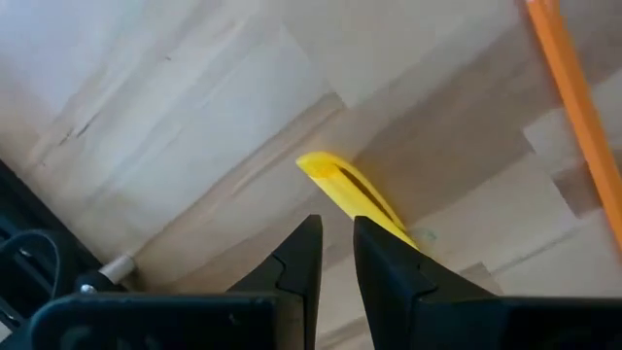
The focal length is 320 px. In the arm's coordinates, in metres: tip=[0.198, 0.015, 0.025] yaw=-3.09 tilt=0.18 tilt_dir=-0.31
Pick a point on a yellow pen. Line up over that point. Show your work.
Yellow pen: at (350, 188)
Spot straight below the gripper: (347, 205)
Gap right in the image ≈ 0.001 m
Gap up in the image ≈ 0.008 m
Image right, in the arm's axes = (cos(yaw), sin(yaw)) = (cos(-3.09), sin(-3.09)) = (-0.999, -0.052)
Image up, in the arm's axes = (-sin(yaw), cos(yaw)) = (0.052, -0.999)
Move = gap right * image right + gap up * image up = 0.001 * (-0.999, -0.052) + 0.008 * (0.052, -0.999) = (-0.001, -0.008) m
Target = tip + move = (0.198, 0.015) + (-0.001, -0.008) = (0.197, 0.007) m
Distance to move = sqrt((-0.001)^2 + (-0.008)^2) = 0.008 m
Lined up before moving (within 0.02 m)? 0.008 < 0.02, so yes
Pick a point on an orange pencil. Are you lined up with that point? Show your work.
Orange pencil: at (573, 92)
Spot straight below the gripper: (347, 205)
Gap right in the image ≈ 0.076 m
Gap up in the image ≈ 0.046 m
Image right, in the arm's axes = (cos(yaw), sin(yaw)) = (cos(-3.09), sin(-3.09)) = (-0.999, -0.052)
Image up, in the arm's axes = (-sin(yaw), cos(yaw)) = (0.052, -0.999)
Move = gap right * image right + gap up * image up = 0.076 * (-0.999, -0.052) + 0.046 * (0.052, -0.999) = (-0.074, -0.050) m
Target = tip + move = (0.198, 0.015) + (-0.074, -0.050) = (0.124, -0.035) m
Distance to move = sqrt((-0.074)^2 + (-0.050)^2) = 0.089 m
Lined up (within 0.02 m)? 0.089 >= 0.02, so no
